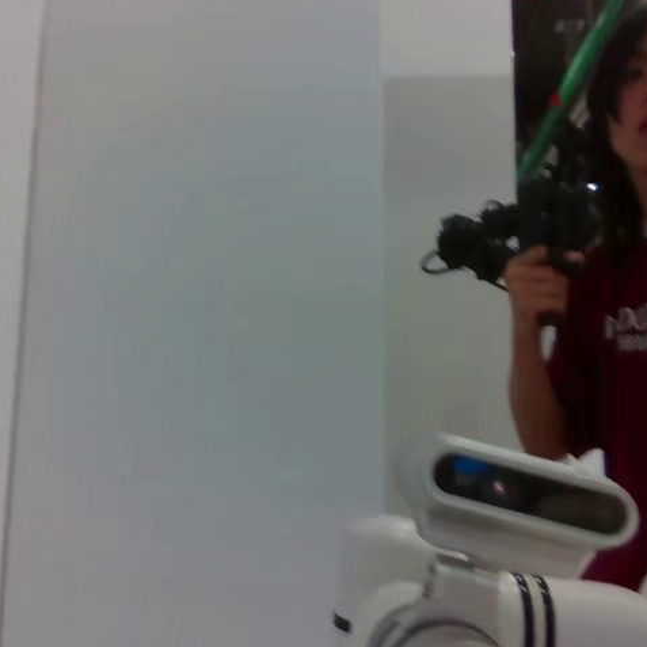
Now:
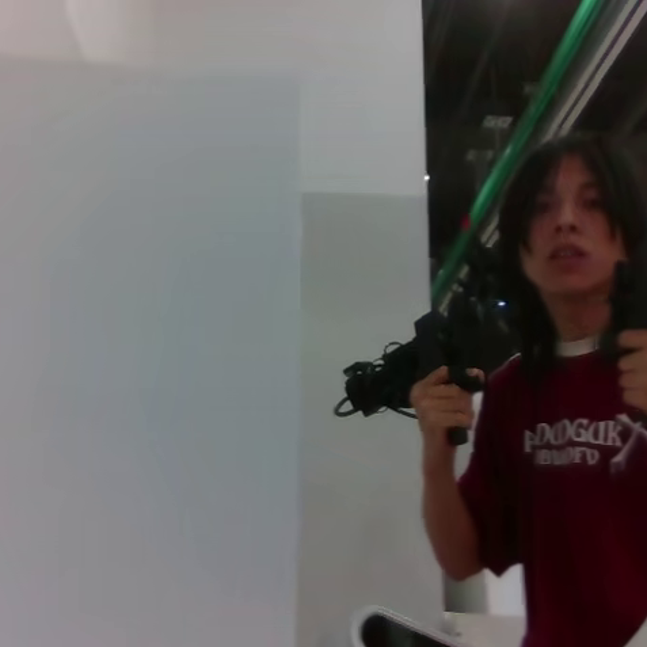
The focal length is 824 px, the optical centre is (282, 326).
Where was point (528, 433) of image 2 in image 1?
[609, 318]
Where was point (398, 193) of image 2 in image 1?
[483, 72]
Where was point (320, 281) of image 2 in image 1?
[400, 169]
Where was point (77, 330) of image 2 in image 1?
[166, 226]
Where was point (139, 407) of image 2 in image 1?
[227, 299]
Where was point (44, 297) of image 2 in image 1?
[132, 195]
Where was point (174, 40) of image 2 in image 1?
out of view
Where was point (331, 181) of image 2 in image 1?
[411, 62]
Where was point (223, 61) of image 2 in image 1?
out of view
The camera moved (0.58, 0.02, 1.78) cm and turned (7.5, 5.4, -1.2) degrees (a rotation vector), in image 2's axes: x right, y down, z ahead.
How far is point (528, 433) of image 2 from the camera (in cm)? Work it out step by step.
Match in image 1: (609, 318)
Lens distortion: small
Without the rotation = (609, 318) rotated by (-7.5, -5.4, 1.2) degrees = (523, 431)
Shift in x = 523 − 528 = -5 px, too small to triangulate
Depth by eye ≈ 115.6 cm
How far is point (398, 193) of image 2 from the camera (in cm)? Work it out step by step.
Match in image 1: (483, 72)
Lens distortion: small
Without the rotation = (483, 72) rotated by (-7.5, -5.4, 1.2) degrees = (401, 193)
Shift in x = 401 − 398 = 3 px, too small to triangulate
Depth by eye ≈ 221.7 cm
